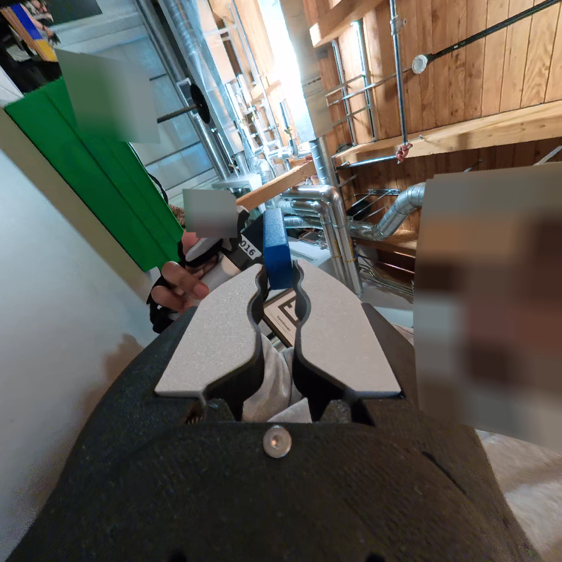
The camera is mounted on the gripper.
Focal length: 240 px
(1) Which is nearer in depth, the green bin at pixel (91, 188) or the spot at (515, 50)?
Solution: the green bin at pixel (91, 188)
(2) What's the z-distance of the spot at (356, 162) from the camera? Round it.
Solution: 2.9 metres
(3) Looking at this photo, is the spot at (376, 101) or the small blue block at pixel (275, 243) farther from where the picture was taken?
Solution: the spot at (376, 101)
(4) depth of the spot at (461, 56)
Round it.
Solution: 1.9 metres
(5) camera to the spot at (290, 208) distance pls
Round it.
Solution: 4.0 metres
